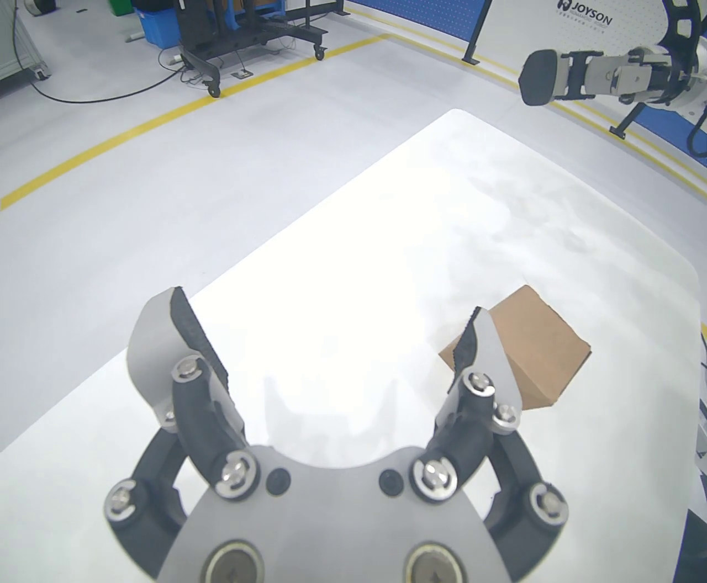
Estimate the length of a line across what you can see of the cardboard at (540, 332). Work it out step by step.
Actual size ≈ 9.8 cm
Edges: (524, 286), (562, 392)
Size in the image = √((562 − 524)² + (392 − 286)²) = 113 px
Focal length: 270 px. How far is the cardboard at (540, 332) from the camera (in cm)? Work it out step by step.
Depth = focal length × actual size ÷ size in the image = 270 × 9.8 ÷ 113 = 23.4 cm
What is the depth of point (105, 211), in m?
1.10
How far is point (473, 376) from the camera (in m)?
0.08
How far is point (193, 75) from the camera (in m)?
1.72
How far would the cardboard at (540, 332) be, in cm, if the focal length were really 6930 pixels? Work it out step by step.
Depth = focal length × actual size ÷ size in the image = 6930 × 9.8 ÷ 113 = 601.0 cm
